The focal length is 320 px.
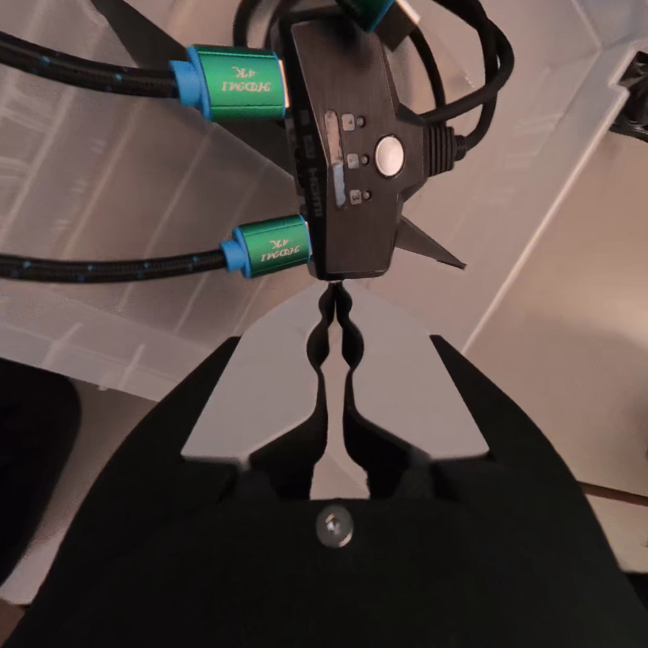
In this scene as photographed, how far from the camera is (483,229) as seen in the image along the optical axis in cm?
18.5

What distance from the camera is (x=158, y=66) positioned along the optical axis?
12.5cm

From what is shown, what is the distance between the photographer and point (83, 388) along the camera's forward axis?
217mm

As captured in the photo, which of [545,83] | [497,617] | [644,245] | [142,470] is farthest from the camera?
[644,245]

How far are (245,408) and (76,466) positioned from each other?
0.22 meters

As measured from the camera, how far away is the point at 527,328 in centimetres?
33.5

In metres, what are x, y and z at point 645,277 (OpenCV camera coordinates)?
(0.414, -0.063, 0.386)

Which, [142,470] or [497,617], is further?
[142,470]

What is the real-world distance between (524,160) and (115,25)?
206 millimetres

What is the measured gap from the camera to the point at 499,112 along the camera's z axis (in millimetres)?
196

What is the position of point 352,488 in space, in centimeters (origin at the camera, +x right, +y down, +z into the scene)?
(2.9, 15.9, 32.6)

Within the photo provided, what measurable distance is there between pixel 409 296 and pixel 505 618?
18.5 cm

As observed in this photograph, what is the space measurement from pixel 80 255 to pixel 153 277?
4.95 inches

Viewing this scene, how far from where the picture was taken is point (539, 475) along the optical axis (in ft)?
0.20

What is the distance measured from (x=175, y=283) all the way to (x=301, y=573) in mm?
195

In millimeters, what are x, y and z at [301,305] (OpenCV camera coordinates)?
(-7, -7, 110)

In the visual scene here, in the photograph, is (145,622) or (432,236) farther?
(432,236)

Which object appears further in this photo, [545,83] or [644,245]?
[644,245]

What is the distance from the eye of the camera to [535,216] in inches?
6.21

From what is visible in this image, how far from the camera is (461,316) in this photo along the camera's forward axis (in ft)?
0.58

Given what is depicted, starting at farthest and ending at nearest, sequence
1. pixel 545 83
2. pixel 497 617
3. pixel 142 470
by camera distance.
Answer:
pixel 545 83, pixel 142 470, pixel 497 617

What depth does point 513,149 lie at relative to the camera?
18.6cm
